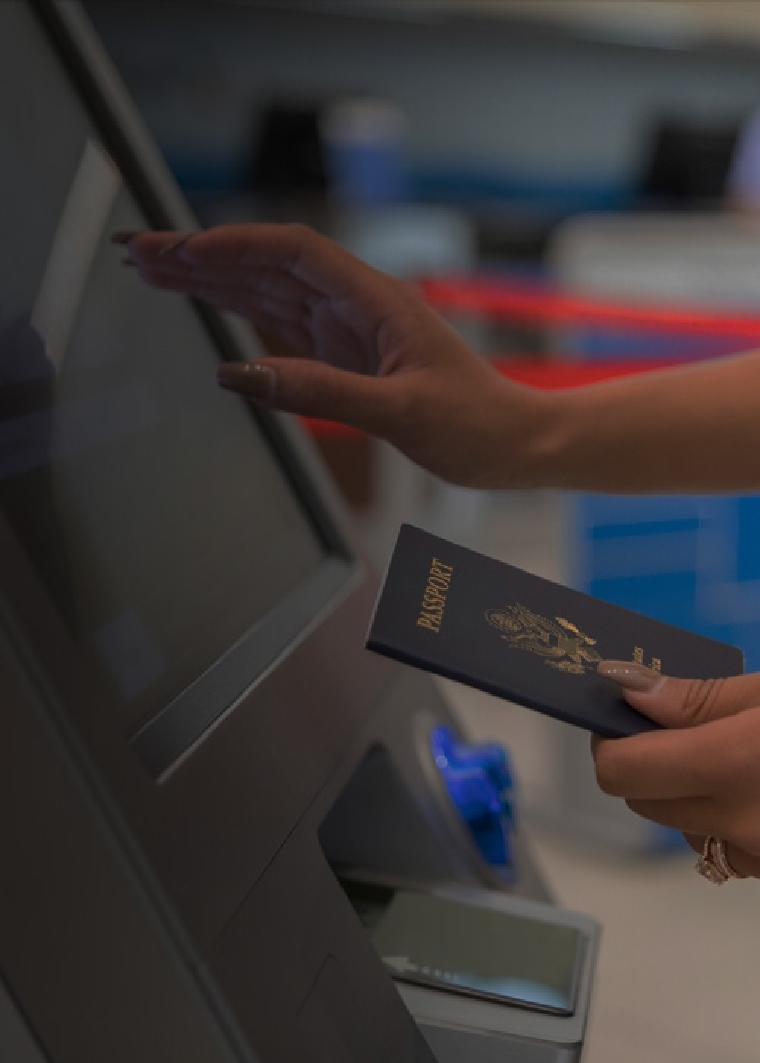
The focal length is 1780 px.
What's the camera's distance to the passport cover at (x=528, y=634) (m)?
Approximately 0.561 m.

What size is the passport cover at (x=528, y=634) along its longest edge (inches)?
Approximately 4.5 in.

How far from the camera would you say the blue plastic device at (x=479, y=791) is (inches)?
Approximately 29.5 in.

